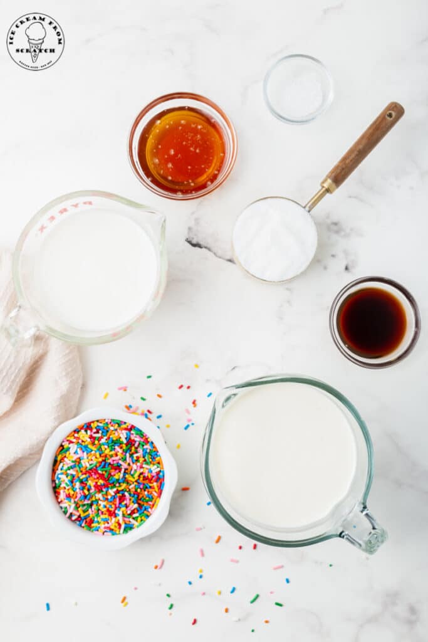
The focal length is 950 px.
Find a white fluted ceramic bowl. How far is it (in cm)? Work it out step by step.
Pixel: (55, 506)
Opposite edges: (39, 500), (175, 461)
Span in the image = sqrt((175 - 39)^2 + (500 - 461)^2) = 141 px
Real span ≈ 11.6 cm
Depth = focal length * real span / span in the image = 950 * 11.6 / 141 = 78.2 cm
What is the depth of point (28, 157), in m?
0.833
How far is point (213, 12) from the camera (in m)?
0.830
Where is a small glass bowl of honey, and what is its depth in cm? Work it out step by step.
Pixel: (182, 145)
Opposite edges: (128, 143), (235, 150)
Span in the image = sqrt((235 - 128)^2 + (150 - 143)^2) = 107 px
Real span ≈ 9.3 cm
Depth = focal length * real span / span in the image = 950 * 9.3 / 107 = 82.6 cm
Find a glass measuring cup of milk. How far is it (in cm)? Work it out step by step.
Pixel: (291, 463)
Opposite edges: (217, 395), (378, 547)
Span in the image = sqrt((378 - 217)^2 + (547 - 395)^2) = 221 px
Real span ≈ 17.2 cm
Depth = focal length * real span / span in the image = 950 * 17.2 / 221 = 73.9 cm
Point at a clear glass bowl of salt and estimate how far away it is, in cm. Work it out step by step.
Pixel: (297, 88)
Opposite edges: (269, 108), (327, 70)
Span in the image = sqrt((327 - 269)^2 + (108 - 70)^2) = 69 px
Real span ≈ 6.1 cm
Depth = focal length * real span / span in the image = 950 * 6.1 / 69 = 84.0 cm
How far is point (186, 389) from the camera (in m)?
0.822
